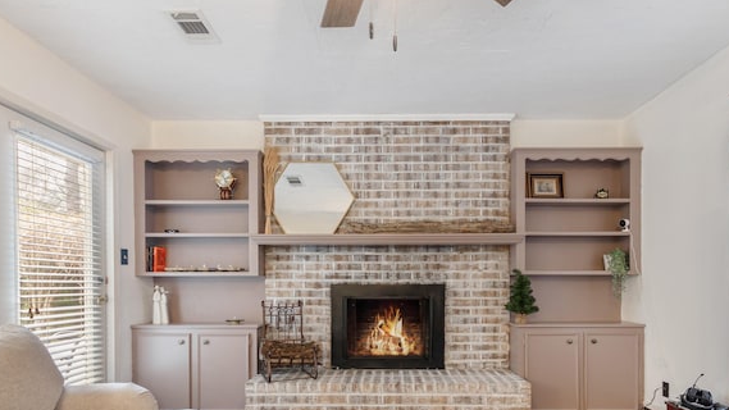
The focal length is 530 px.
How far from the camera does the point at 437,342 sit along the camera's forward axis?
4453mm

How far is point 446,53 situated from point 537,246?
7.22ft

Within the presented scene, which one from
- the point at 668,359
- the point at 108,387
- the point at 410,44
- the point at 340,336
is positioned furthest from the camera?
the point at 340,336

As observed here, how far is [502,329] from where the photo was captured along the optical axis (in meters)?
4.52

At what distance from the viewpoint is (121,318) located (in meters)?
4.15

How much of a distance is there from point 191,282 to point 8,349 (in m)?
2.63

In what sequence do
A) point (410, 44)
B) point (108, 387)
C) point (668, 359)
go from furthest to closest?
point (668, 359) > point (410, 44) > point (108, 387)

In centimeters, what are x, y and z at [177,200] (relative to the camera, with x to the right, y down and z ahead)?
(-159, -4, 457)

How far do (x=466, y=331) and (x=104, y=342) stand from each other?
2831 millimetres

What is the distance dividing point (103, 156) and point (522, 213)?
10.9 feet

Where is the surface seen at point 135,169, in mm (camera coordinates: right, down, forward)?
(-1900, -293, 4465)

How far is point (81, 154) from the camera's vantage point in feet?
12.1

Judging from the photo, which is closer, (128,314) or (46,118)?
(46,118)

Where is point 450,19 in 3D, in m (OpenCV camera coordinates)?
(0.44, -0.94, 2.69)

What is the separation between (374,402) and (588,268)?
2199 millimetres

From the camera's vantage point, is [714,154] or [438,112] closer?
[714,154]

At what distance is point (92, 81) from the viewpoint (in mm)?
3713

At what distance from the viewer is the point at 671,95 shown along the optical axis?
3.74 meters

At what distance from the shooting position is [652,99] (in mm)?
4044

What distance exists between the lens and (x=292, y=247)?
15.1 ft

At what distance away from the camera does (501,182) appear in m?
4.58

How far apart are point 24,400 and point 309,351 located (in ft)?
7.47
